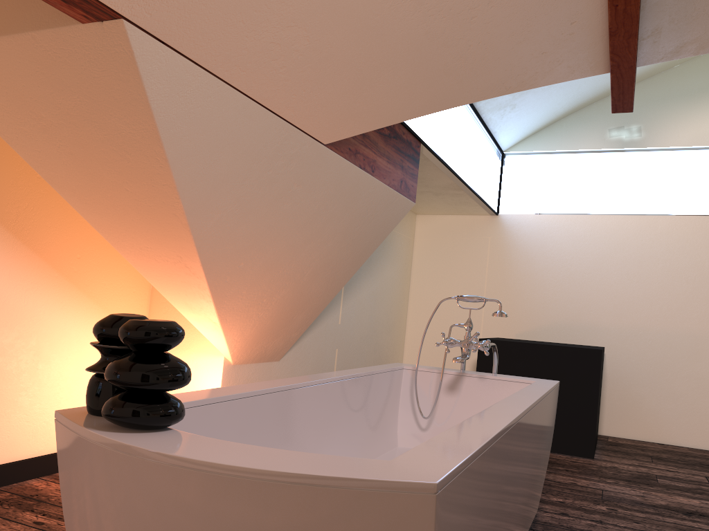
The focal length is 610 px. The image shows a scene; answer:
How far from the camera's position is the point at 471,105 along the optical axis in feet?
15.1

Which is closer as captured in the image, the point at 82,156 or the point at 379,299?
the point at 82,156

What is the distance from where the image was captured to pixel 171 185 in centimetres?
201

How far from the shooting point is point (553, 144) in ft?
18.6

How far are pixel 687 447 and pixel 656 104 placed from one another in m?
2.94

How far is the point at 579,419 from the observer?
14.3 ft

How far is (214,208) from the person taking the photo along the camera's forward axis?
2238mm

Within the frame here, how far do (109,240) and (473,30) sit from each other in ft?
5.24

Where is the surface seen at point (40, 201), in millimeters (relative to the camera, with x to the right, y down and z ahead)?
(-1442, -407, 2817)

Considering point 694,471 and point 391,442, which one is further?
point 694,471

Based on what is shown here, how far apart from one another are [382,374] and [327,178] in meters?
0.89

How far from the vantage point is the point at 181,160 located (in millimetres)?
1940

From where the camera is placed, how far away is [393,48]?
6.66 ft

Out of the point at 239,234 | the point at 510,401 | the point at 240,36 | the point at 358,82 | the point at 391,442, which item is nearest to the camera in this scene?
the point at 240,36

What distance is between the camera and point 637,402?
5.21 metres

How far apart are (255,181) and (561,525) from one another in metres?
2.07

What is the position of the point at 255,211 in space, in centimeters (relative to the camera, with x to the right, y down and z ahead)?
(-39, -31, 244)

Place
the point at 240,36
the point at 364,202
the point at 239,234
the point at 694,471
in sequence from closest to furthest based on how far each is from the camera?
the point at 240,36 → the point at 239,234 → the point at 364,202 → the point at 694,471

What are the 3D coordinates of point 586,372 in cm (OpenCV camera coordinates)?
(164, 58, 434)

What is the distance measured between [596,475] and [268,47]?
329 centimetres

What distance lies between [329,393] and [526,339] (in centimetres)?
377

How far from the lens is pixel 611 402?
5288 millimetres

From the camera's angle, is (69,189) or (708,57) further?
(708,57)
